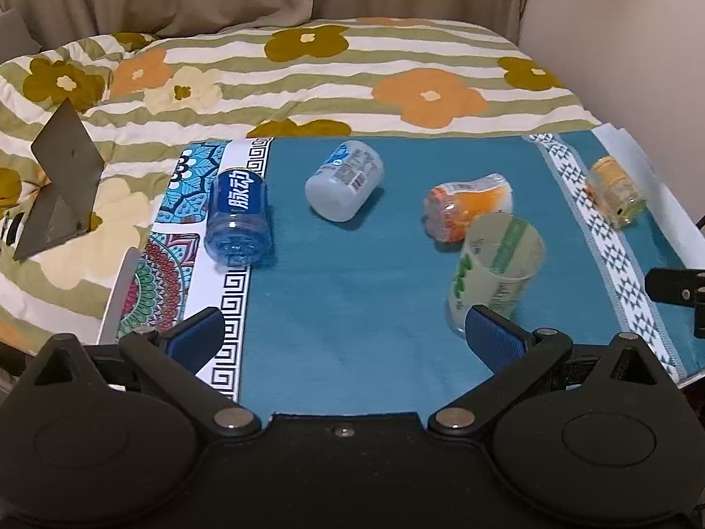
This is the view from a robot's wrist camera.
### Suppose a pointer is wrongly resting on the yellow cup at (616,192) instead of the blue cup at (239,217). To fix it, should it slide left or right in the picture?
a. left
b. right
a

### Would it be wrong to deny that the orange cup at (468,202) is to the right of the white cup at (345,187), from the camera's perspective?
a. no
b. yes
b

### If only the left half of the picture were kept, would the grey folded stand at (59,187) be cropped out?
a. yes
b. no
b

### After the wrist spins the camera half a turn around its viewing axis, where would the white cup at (345,187) be relative to the orange cup at (468,202): right or left?
a. left
b. right
b

